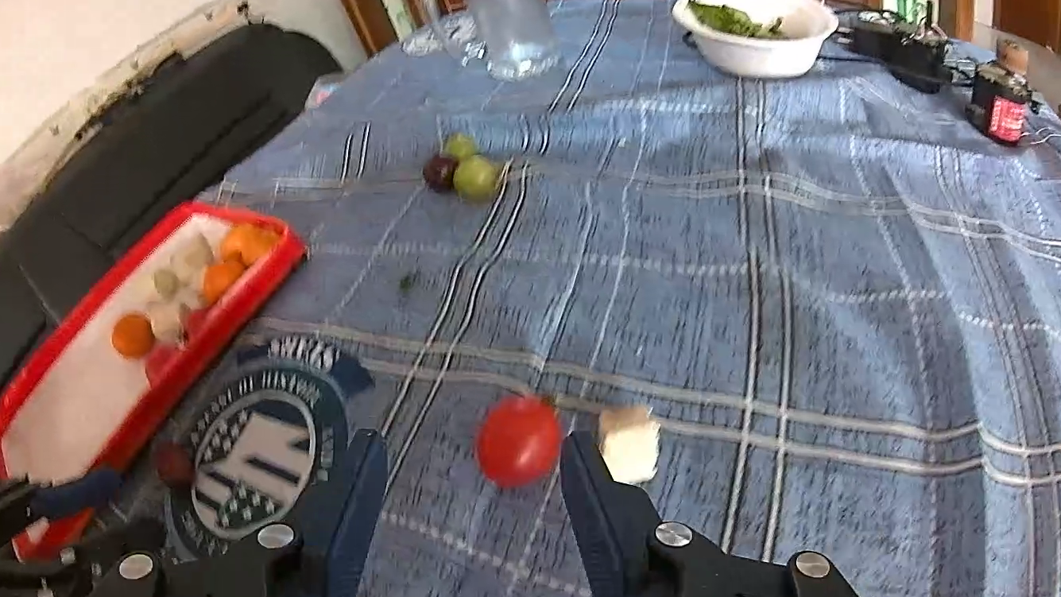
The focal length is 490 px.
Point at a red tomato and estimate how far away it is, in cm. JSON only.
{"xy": [517, 445], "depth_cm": 16.8}
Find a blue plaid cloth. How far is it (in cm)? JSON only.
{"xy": [844, 298], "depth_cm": 17.9}
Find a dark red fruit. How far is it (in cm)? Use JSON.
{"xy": [438, 172], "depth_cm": 32.5}
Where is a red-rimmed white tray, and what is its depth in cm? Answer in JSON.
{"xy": [84, 406], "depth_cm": 29.1}
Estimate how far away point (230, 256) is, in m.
0.325
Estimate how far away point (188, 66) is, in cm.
102.9
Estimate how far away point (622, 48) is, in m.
0.437
